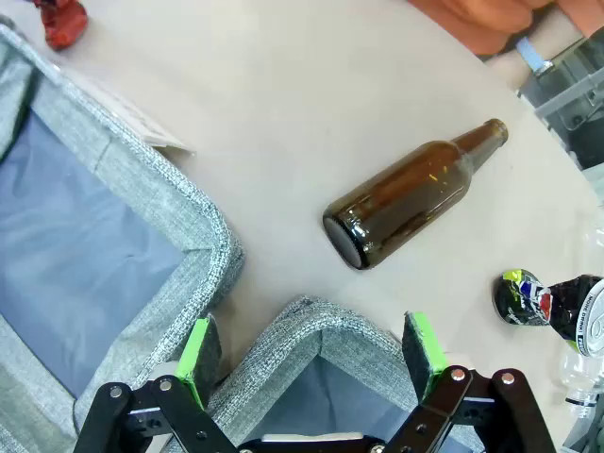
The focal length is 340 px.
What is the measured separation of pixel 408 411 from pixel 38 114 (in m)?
0.414

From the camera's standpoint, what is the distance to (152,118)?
0.264 m

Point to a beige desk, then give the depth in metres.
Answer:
(311,105), 0.285 metres

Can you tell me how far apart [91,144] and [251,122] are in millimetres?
132

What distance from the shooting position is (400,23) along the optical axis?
12.44 inches

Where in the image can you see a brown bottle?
(415, 202)

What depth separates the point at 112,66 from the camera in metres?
0.264

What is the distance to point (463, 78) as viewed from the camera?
316mm

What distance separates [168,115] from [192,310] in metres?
0.189

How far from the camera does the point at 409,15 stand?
1.052ft

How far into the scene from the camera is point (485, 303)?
0.283 metres

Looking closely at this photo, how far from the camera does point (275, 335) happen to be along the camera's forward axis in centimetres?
17.3

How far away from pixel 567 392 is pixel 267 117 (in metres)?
0.448

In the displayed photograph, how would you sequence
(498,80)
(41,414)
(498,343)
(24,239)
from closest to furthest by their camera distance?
(41,414), (24,239), (498,343), (498,80)

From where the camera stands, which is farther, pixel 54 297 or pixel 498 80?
pixel 498 80

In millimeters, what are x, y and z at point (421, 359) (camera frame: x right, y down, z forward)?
(42, 44, 110)

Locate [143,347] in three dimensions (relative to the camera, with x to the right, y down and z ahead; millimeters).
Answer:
(-100, 72, 192)

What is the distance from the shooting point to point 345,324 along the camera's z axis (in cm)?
16.9

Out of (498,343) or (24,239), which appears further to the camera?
(498,343)
